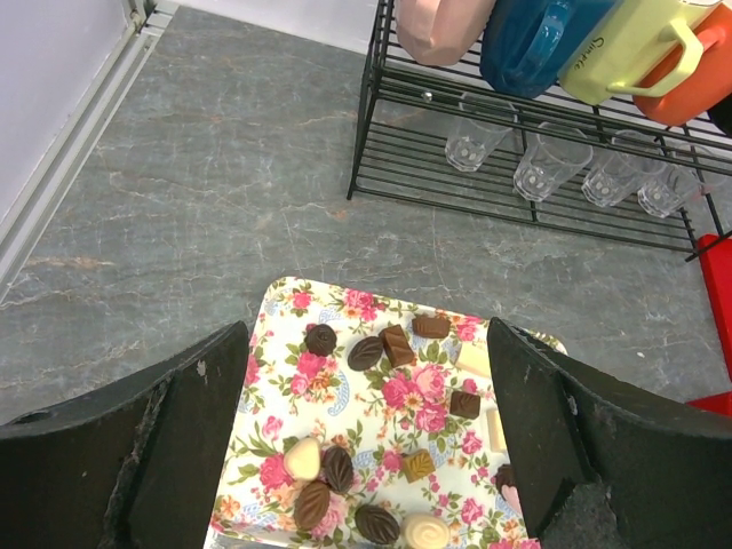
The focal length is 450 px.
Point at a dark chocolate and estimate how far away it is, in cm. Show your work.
Location: (321, 340)
Opposite edges: (310, 329), (332, 351)
Span in pixels = sqrt((332 - 310)**2 + (351 - 329)**2) = 31 px
Real span ~ 2.7 cm
Depth = focal length * real span / span in pixels = 450 * 2.7 / 31 = 39.2 cm
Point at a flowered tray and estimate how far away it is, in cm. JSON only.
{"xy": [382, 412], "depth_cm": 38.7}
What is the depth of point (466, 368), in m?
0.41
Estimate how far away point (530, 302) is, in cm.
47.2
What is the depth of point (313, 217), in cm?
46.7
